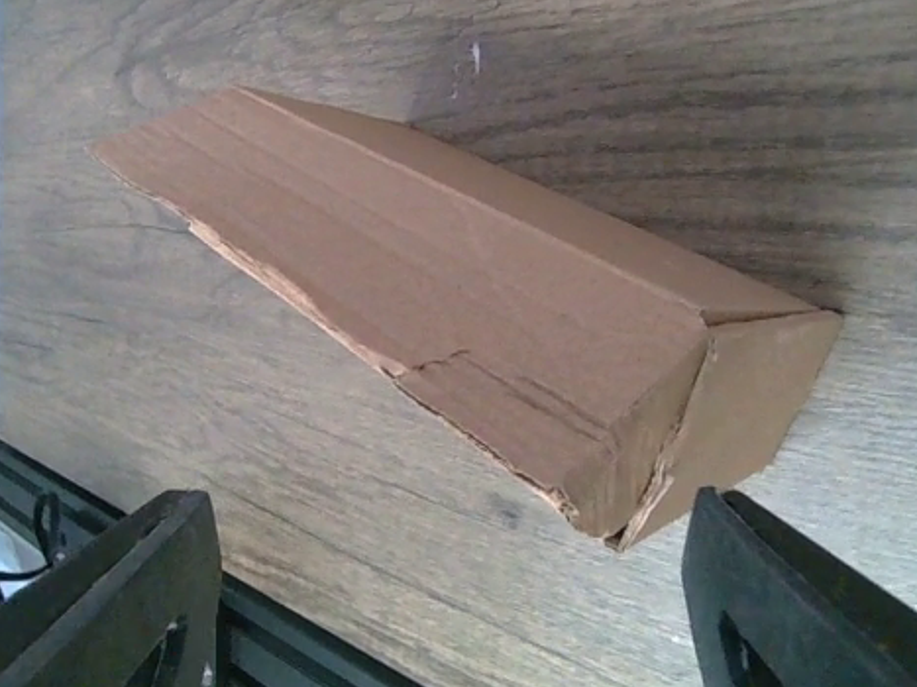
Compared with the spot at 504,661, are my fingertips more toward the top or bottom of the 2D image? Top
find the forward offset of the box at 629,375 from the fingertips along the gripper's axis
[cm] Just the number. 5
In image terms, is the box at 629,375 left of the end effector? No
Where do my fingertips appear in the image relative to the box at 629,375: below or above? Below
